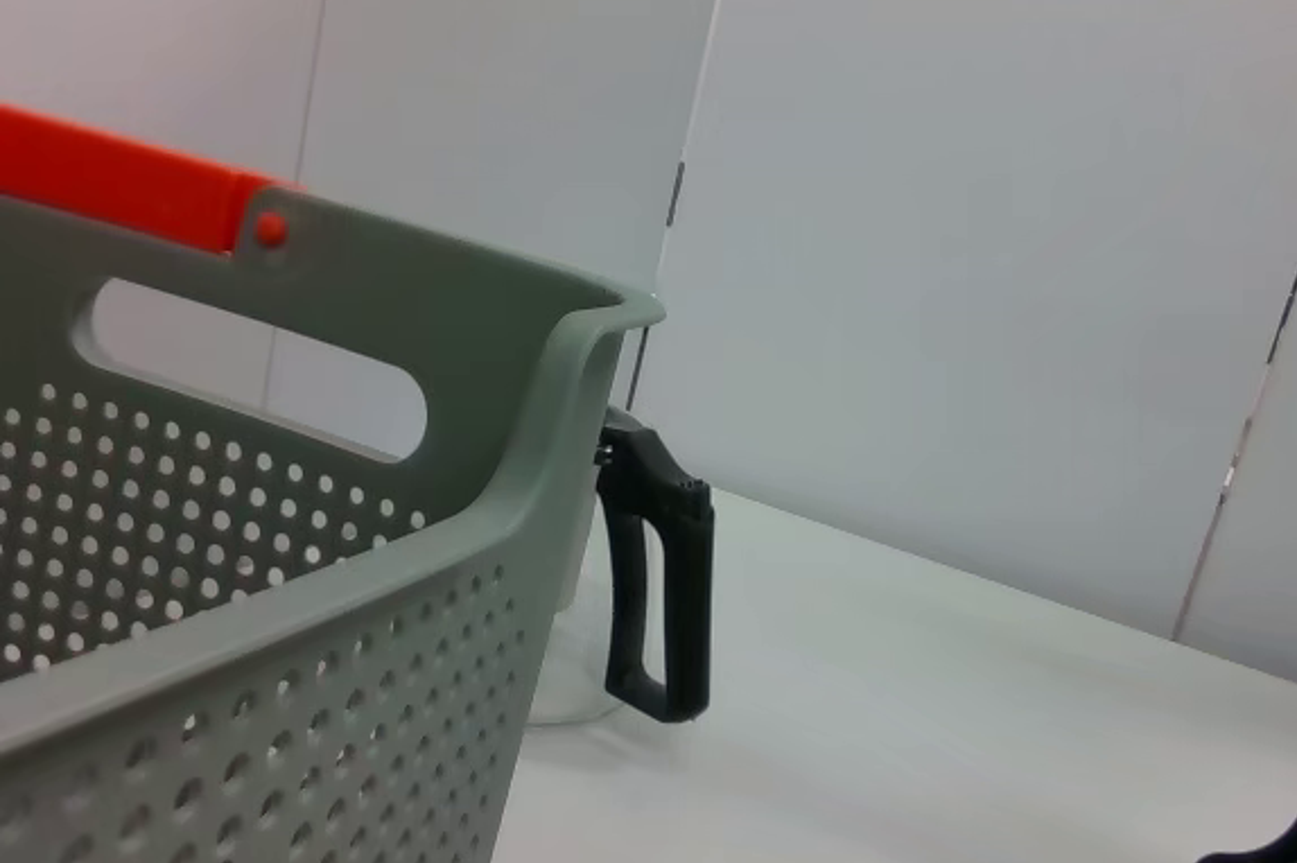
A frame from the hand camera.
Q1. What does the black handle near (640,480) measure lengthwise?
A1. 0.109 m

